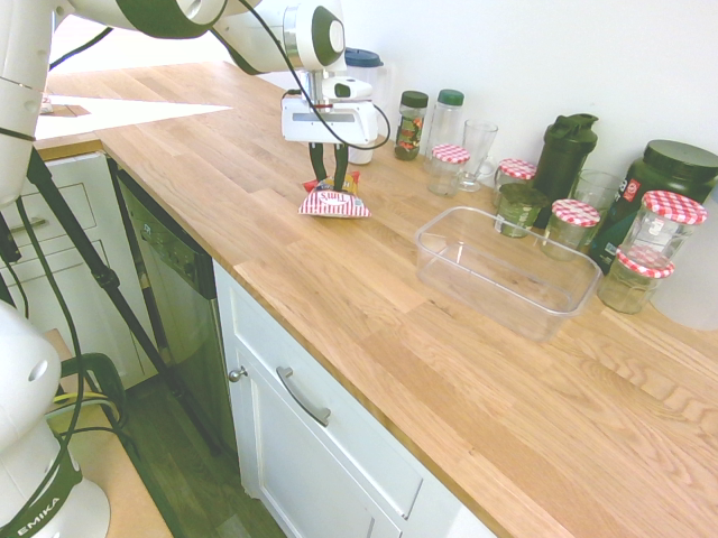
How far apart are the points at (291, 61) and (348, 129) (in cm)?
15.8
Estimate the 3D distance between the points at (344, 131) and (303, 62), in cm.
15.0
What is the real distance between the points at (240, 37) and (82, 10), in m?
0.353
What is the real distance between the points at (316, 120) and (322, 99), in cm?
5.4
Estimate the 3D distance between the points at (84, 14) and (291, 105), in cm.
51.3
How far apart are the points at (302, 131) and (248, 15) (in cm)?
22.6
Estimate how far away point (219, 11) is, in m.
0.351
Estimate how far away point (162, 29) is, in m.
0.330
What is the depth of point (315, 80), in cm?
76.3
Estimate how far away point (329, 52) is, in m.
0.677
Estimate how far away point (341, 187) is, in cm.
86.7
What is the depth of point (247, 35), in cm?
66.7
